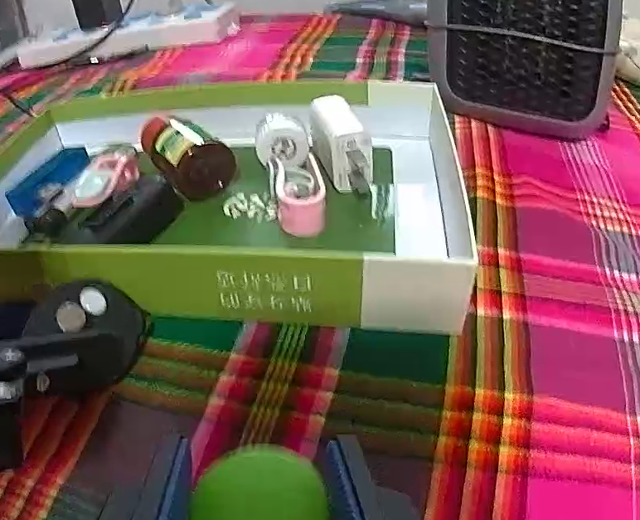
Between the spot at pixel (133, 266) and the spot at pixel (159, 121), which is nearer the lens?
the spot at pixel (133, 266)
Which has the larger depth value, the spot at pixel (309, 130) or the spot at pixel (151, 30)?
the spot at pixel (151, 30)
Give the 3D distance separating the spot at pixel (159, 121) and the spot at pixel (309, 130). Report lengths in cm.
around 8.4 centimeters
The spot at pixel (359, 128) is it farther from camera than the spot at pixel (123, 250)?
yes
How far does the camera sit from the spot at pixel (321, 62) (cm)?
around 40.2 centimeters
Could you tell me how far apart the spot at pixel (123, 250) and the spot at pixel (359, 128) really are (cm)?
around 12.0 centimeters
